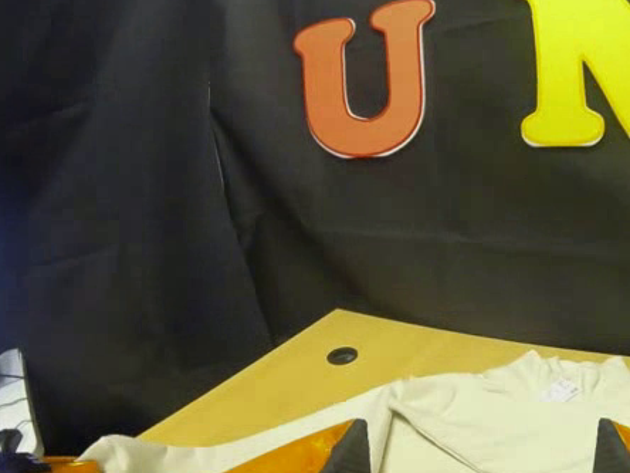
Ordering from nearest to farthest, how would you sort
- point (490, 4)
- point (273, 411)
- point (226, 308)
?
1. point (490, 4)
2. point (273, 411)
3. point (226, 308)

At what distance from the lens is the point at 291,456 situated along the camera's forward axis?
126mm

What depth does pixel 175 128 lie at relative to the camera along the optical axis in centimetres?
101.1

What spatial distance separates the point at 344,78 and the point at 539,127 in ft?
1.273

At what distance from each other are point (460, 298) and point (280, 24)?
0.733 meters

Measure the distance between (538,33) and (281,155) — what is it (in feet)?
1.965

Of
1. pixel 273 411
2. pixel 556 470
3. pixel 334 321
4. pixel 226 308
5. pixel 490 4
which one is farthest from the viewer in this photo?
pixel 226 308

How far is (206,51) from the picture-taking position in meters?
1.011

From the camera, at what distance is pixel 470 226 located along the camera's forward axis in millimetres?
694

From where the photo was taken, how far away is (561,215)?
575mm

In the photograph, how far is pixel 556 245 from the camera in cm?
59.3

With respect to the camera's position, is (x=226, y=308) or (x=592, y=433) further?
(x=226, y=308)

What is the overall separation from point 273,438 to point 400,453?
19.2 cm

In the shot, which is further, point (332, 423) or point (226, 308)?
point (226, 308)

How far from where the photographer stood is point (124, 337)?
3.497 feet

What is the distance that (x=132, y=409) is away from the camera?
1132 mm

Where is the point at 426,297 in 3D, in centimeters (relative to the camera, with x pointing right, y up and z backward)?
(20.2, -12.8, -81.1)

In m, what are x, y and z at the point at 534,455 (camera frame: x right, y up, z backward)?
(0.226, -0.287, -0.417)

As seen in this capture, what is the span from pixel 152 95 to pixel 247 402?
747 mm

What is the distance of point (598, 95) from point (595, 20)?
0.123 metres

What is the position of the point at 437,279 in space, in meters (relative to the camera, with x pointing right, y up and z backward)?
(0.215, -0.086, -0.778)

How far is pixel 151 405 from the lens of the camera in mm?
1121

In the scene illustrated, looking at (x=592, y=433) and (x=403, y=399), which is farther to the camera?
(x=403, y=399)
